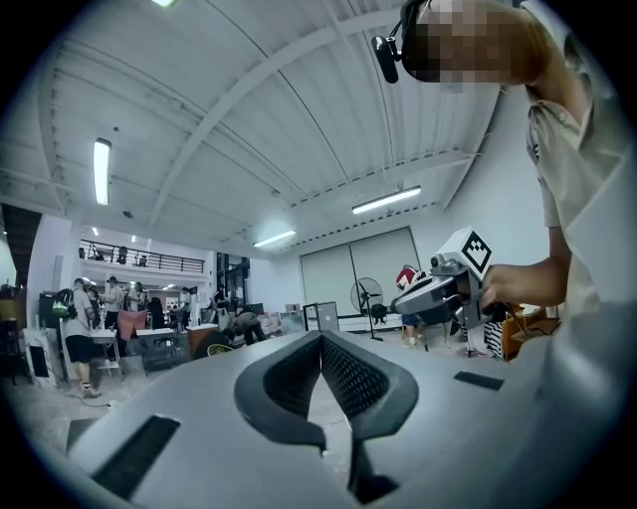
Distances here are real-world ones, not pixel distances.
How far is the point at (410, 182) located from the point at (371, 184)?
It comes to 92 cm.
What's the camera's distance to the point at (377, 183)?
211 cm, roughly.
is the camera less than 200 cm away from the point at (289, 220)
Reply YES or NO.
NO
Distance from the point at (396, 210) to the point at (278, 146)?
~312 cm
